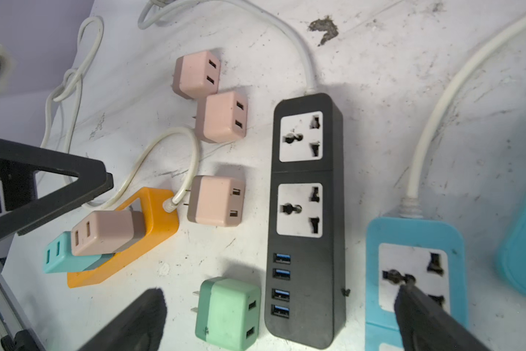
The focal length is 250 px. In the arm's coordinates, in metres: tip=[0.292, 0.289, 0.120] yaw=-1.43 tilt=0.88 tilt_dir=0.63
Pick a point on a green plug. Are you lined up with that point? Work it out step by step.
Green plug: at (229, 298)
Spot straight below the gripper: (331, 273)
Offset right in the picture ~ -0.083 m
Offset up in the picture ~ -0.022 m
Picture right, in the arm's axes = (cos(yaw), sin(yaw)) = (cos(-1.43), sin(-1.43)) = (0.140, -0.990)
Picture up, in the arm's axes = (-sin(yaw), cos(yaw)) = (0.990, 0.140)
Move = offset right * picture right + offset up * picture up = -0.083 * (0.140, -0.990) + (-0.022) * (0.990, 0.140) = (-0.033, 0.079) m
Target = tip + move = (0.292, 0.289) + (-0.033, 0.079) = (0.259, 0.368) m
Distance to move = sqrt((-0.033)**2 + 0.079**2) = 0.086 m
Lined up (within 0.02 m)? 0.086 >= 0.02, so no
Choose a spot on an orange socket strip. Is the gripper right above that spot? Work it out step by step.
Orange socket strip: at (161, 221)
Spot straight below the gripper: (331, 273)
Offset right in the picture ~ -0.177 m
Offset up in the picture ~ 0.035 m
Picture right, in the arm's axes = (cos(yaw), sin(yaw)) = (cos(-1.43), sin(-1.43)) = (0.140, -0.990)
Picture up, in the arm's axes = (-sin(yaw), cos(yaw)) = (0.990, 0.140)
Move = offset right * picture right + offset up * picture up = -0.177 * (0.140, -0.990) + 0.035 * (0.990, 0.140) = (0.010, 0.180) m
Target = tip + move = (0.292, 0.289) + (0.010, 0.180) = (0.302, 0.469) m
Distance to move = sqrt(0.010**2 + 0.180**2) = 0.180 m
Lined up (within 0.02 m)? 0.180 >= 0.02, so no
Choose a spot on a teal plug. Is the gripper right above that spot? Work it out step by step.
Teal plug: at (58, 259)
Spot straight below the gripper: (331, 273)
Offset right in the picture ~ -0.237 m
Offset up in the picture ~ 0.003 m
Picture right, in the arm's axes = (cos(yaw), sin(yaw)) = (cos(-1.43), sin(-1.43)) = (0.140, -0.990)
Picture up, in the arm's axes = (-sin(yaw), cos(yaw)) = (0.990, 0.140)
Move = offset right * picture right + offset up * picture up = -0.237 * (0.140, -0.990) + 0.003 * (0.990, 0.140) = (-0.030, 0.235) m
Target = tip + move = (0.292, 0.289) + (-0.030, 0.235) = (0.262, 0.524) m
Distance to move = sqrt((-0.030)**2 + 0.235**2) = 0.237 m
Lined up (within 0.02 m)? 0.237 >= 0.02, so no
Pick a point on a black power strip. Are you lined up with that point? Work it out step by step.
Black power strip: at (304, 310)
Spot straight below the gripper: (331, 273)
Offset right in the picture ~ -0.019 m
Offset up in the picture ~ -0.022 m
Picture right, in the arm's axes = (cos(yaw), sin(yaw)) = (cos(-1.43), sin(-1.43)) = (0.140, -0.990)
Picture up, in the arm's axes = (-sin(yaw), cos(yaw)) = (0.990, 0.140)
Move = offset right * picture right + offset up * picture up = -0.019 * (0.140, -0.990) + (-0.022) * (0.990, 0.140) = (-0.024, 0.016) m
Target = tip + move = (0.292, 0.289) + (-0.024, 0.016) = (0.268, 0.305) m
Distance to move = sqrt((-0.024)**2 + 0.016**2) = 0.029 m
Lined up (within 0.02 m)? 0.029 >= 0.02, so no
